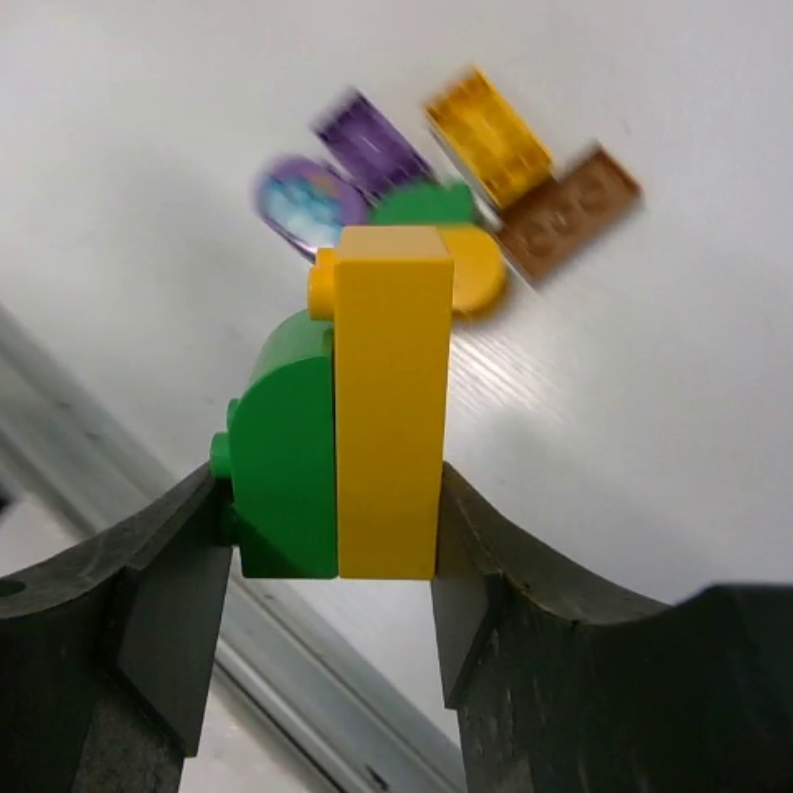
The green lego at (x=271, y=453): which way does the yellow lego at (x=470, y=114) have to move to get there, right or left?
Left

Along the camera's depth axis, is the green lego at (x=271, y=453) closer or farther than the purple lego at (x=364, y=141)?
Closer

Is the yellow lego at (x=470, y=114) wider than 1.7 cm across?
Yep

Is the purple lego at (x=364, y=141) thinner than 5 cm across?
Yep

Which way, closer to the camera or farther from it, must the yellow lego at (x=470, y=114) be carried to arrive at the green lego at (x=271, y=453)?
Closer

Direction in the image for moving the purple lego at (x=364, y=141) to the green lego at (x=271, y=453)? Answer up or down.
Down

